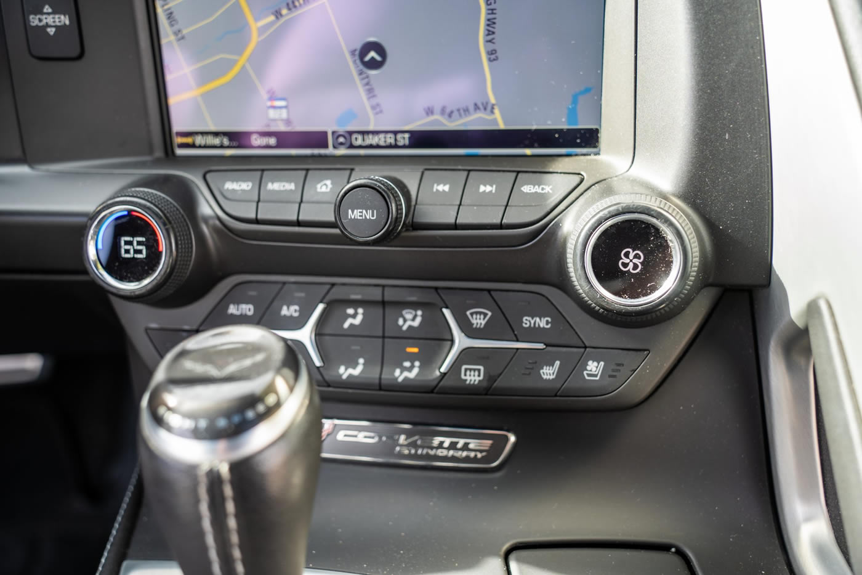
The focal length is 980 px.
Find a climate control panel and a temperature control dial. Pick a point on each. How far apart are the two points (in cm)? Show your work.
Climate control panel: at (424, 340), depth: about 40.5 cm
Temperature control dial: at (633, 258), depth: about 36.3 cm
Offset across the image: about 8.4 cm
Depth offset = 40.5 - 36.3 = 4.2 cm
Straight-line distance = sqrt(offset across the image^2 + depth offset^2) = sqrt(8.4^2 + 4.2^2) = 9.4 cm
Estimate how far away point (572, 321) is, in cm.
39.3
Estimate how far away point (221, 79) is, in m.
0.415
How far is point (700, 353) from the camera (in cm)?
39.9
